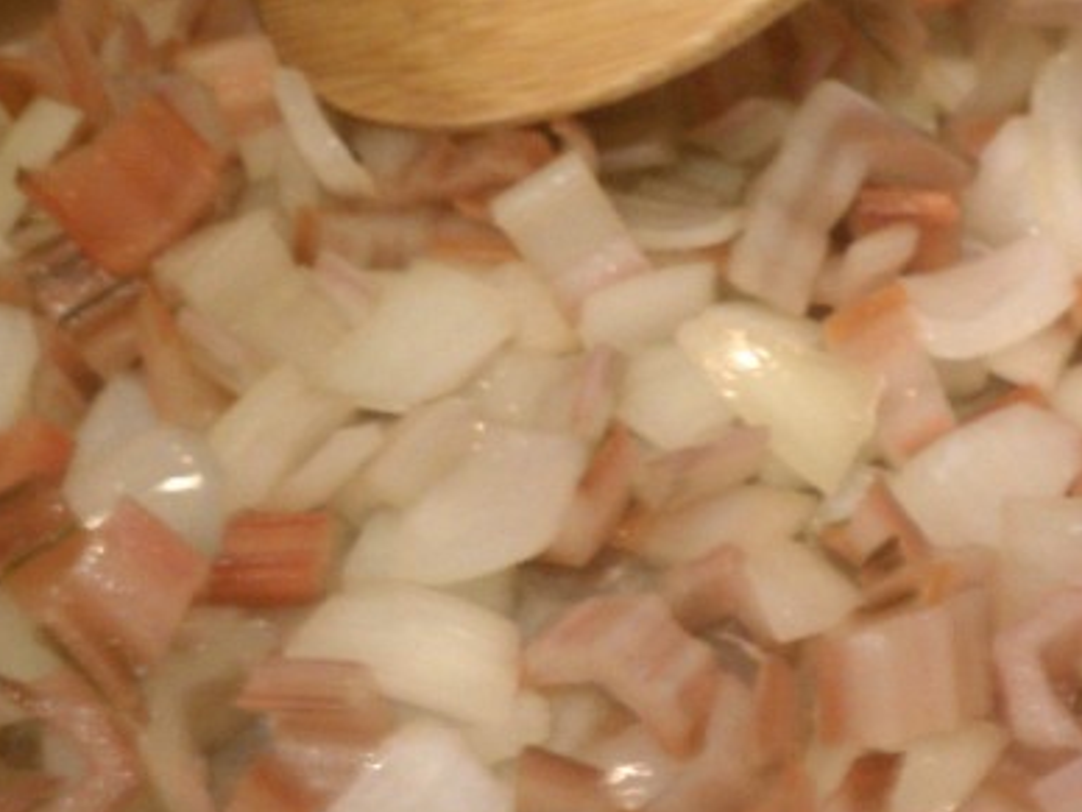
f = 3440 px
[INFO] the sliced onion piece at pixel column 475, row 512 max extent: 30 mm
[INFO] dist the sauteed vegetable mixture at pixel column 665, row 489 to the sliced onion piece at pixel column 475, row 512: 22 mm
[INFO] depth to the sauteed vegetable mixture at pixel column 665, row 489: 395 mm
